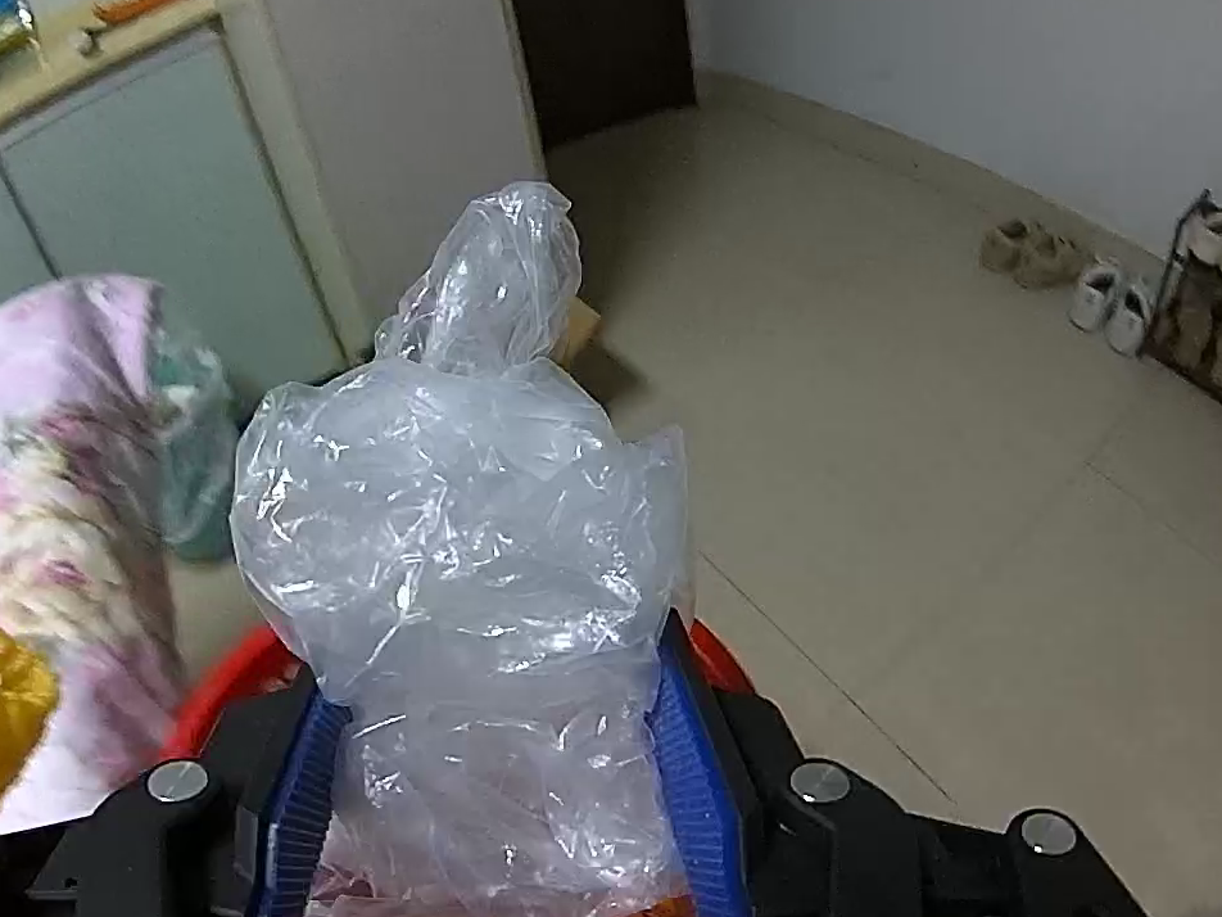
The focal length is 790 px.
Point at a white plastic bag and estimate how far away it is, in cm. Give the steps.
Position in the image: (447, 528)
Edge pixels: (262, 606), (686, 532)
Size in pixels = √((686 − 262)² + (606 − 532)²) = 430 px
Actual size ≈ 6.2 cm
Depth = focal length × actual size ÷ size in pixels = 790 × 6.2 ÷ 430 = 11.4 cm
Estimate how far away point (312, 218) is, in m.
1.071
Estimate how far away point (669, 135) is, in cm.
203.2
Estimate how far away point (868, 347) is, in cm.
127.8
